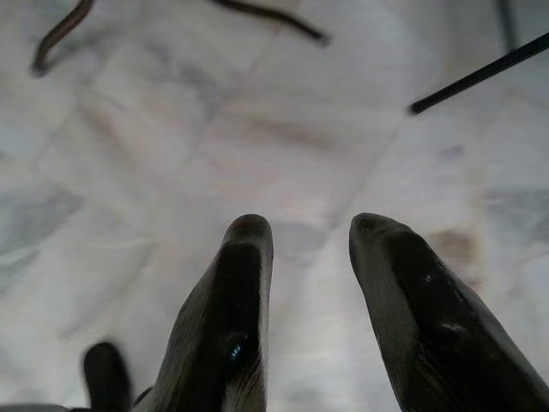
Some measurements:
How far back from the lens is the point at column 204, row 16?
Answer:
817 mm
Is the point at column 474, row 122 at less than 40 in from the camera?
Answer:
yes
